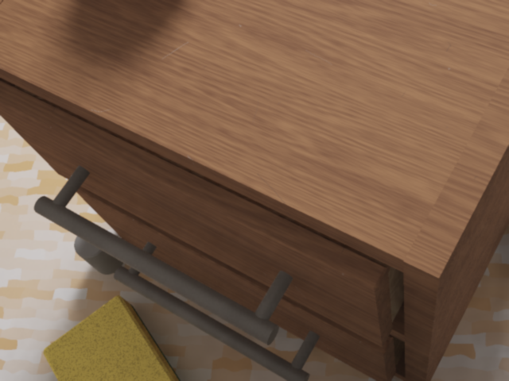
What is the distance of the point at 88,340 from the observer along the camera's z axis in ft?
1.746

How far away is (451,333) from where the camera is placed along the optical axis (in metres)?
0.481

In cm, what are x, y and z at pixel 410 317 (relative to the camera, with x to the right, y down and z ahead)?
(7.6, 6.2, 33.8)

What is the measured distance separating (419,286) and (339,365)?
245 mm

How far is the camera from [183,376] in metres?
0.535

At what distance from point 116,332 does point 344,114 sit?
0.991 feet

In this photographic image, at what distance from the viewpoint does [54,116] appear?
360mm

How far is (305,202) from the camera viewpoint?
29.2 centimetres

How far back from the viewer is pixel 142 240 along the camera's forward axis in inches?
20.44

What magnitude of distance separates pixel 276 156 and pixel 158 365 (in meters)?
0.266

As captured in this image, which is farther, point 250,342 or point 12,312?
point 12,312

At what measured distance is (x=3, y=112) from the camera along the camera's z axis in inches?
15.33

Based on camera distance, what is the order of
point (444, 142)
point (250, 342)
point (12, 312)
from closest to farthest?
point (444, 142) < point (250, 342) < point (12, 312)

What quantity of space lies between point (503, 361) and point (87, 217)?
0.360 metres

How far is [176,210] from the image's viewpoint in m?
0.363

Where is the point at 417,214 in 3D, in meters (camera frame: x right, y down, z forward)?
(0.066, 0.010, 0.280)

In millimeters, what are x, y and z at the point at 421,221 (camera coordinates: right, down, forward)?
(67, 13, 278)

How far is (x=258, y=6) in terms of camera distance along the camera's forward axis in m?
0.343

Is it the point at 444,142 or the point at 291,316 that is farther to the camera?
the point at 291,316

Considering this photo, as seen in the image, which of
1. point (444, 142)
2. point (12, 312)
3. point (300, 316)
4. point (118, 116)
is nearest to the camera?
point (444, 142)

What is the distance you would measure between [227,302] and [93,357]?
220 mm

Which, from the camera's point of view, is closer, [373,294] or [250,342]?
[373,294]

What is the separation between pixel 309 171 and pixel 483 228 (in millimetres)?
108
